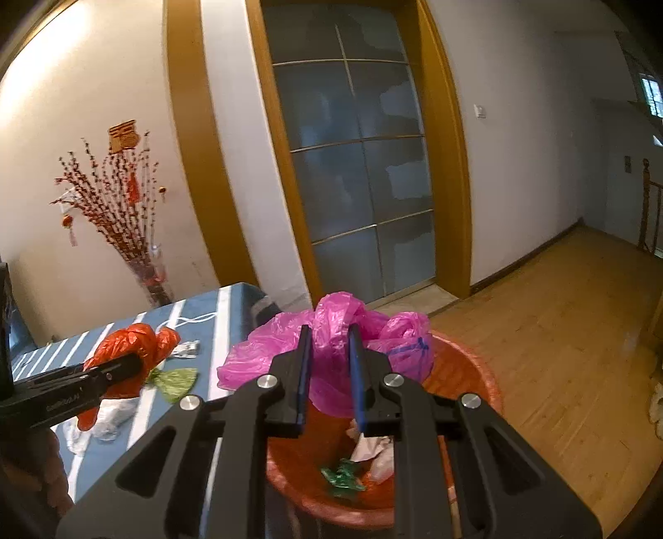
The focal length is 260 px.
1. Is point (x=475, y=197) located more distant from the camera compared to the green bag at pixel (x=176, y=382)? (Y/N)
Y
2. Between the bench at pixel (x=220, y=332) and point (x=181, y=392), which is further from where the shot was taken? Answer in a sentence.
Between point (x=181, y=392) and the bench at pixel (x=220, y=332), the one lying at greater depth is the bench at pixel (x=220, y=332).
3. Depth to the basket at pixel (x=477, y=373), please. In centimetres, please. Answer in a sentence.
The picture puts the basket at pixel (x=477, y=373) at a depth of 24.4 centimeters.
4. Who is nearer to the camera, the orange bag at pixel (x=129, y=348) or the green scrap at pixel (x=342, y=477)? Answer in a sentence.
Between the orange bag at pixel (x=129, y=348) and the green scrap at pixel (x=342, y=477), the one that comes first in depth is the orange bag.
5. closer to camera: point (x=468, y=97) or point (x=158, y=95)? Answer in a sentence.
Of point (x=468, y=97) and point (x=158, y=95), nearest the camera position is point (x=158, y=95).
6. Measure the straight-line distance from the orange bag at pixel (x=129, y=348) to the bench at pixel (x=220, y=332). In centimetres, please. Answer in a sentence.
The orange bag at pixel (x=129, y=348) and the bench at pixel (x=220, y=332) are 27.3 centimeters apart.
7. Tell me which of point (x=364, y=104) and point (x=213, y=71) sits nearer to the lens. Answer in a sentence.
Between point (x=364, y=104) and point (x=213, y=71), the one more in the foreground is point (x=213, y=71).
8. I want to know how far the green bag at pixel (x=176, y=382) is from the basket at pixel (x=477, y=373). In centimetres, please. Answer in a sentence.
Measured in 3D, the distance from the green bag at pixel (x=176, y=382) to the basket at pixel (x=477, y=373) is 40.1 centimeters.
